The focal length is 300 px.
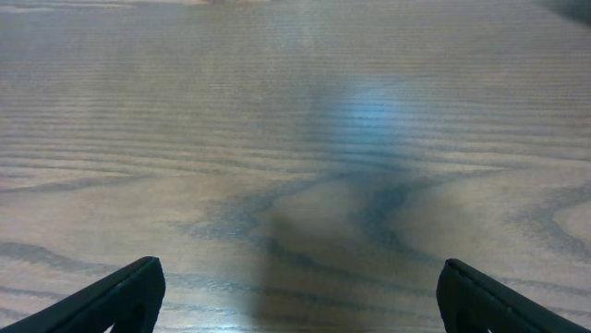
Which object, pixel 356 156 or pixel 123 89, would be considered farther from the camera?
pixel 123 89

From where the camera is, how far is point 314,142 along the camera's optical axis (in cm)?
22.4

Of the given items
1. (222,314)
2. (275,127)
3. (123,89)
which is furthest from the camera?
(123,89)

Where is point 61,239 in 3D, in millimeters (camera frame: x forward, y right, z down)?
(205, -163, 50)

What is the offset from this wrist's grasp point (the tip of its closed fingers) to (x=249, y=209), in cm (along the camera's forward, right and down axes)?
(11.1, -3.2, -0.5)

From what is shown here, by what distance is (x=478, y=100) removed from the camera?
23.1 cm

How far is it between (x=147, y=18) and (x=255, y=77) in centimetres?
13.3

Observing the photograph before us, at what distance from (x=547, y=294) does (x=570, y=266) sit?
0.96 inches

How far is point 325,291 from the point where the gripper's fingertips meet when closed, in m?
0.100

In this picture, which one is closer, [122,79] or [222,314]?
[222,314]

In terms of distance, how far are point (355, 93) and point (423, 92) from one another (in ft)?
0.176

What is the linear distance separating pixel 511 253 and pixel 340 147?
129mm

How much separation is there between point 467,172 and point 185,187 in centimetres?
20.0

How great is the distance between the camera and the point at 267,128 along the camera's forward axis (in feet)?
0.757

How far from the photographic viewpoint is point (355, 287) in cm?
18.4

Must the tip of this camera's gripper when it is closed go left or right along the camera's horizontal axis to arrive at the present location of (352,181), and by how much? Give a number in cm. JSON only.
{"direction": "right", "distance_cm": 3.9}

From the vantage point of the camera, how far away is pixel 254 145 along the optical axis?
0.226 m

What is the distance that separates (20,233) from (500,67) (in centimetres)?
38.2

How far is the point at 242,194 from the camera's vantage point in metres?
0.211

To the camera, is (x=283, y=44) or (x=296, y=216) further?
(x=283, y=44)

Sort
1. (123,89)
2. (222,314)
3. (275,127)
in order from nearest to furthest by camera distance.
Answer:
(222,314)
(275,127)
(123,89)

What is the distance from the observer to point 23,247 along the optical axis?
204 mm

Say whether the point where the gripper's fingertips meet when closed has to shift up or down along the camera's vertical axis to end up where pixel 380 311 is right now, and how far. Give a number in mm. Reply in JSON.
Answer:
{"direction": "down", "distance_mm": 52}

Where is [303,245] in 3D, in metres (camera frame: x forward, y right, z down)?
(0.195, 0.004, 0.051)

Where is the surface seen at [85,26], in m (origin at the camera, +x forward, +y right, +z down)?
(0.285, -0.204, -0.135)

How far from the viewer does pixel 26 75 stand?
0.265 m

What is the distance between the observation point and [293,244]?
195 mm
